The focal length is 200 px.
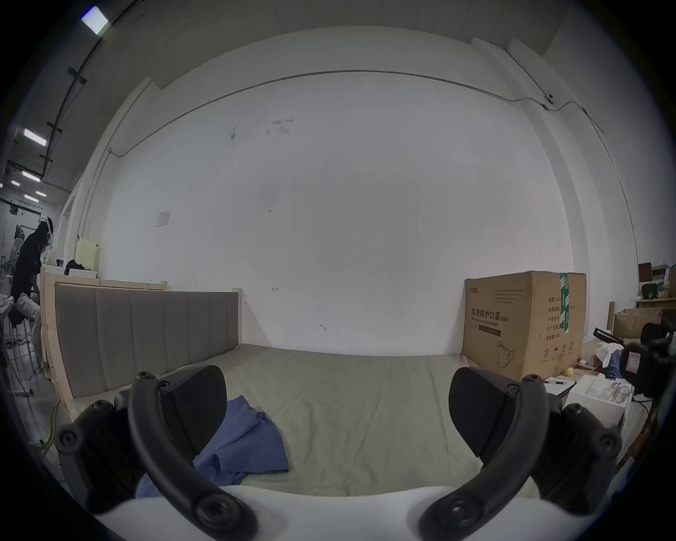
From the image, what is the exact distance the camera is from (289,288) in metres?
1.28

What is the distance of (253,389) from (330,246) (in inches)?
36.62

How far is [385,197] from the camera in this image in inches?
50.30

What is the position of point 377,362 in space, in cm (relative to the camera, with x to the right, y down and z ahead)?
(21.9, 51.4, 103.3)

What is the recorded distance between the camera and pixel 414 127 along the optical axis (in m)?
1.32

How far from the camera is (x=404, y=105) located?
1.36 metres

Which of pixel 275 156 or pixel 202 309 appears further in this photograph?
pixel 275 156

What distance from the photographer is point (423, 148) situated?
1294 mm

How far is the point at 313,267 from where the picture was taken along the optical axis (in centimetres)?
127.5

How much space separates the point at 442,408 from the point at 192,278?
5.931 ft

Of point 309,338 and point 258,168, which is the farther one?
point 258,168

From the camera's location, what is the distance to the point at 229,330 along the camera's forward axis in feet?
3.62

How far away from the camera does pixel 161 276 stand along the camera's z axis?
139.9cm

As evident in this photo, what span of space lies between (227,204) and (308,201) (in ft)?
2.26

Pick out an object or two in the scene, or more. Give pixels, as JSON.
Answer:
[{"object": "headboard", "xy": [147, 330]}]

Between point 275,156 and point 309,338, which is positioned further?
point 275,156

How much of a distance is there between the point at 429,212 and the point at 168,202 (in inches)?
94.36

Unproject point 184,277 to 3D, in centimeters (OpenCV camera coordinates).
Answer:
(-130.5, 5.4, 136.9)
